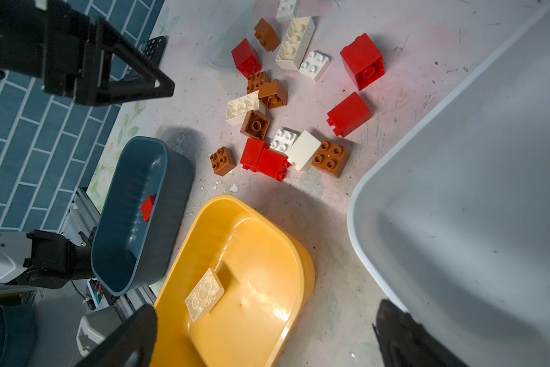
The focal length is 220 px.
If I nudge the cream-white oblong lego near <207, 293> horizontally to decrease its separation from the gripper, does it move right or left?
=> Right.
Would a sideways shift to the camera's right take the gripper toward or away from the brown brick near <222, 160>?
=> Away from.
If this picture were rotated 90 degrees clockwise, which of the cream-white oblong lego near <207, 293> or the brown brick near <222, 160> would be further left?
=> The cream-white oblong lego.
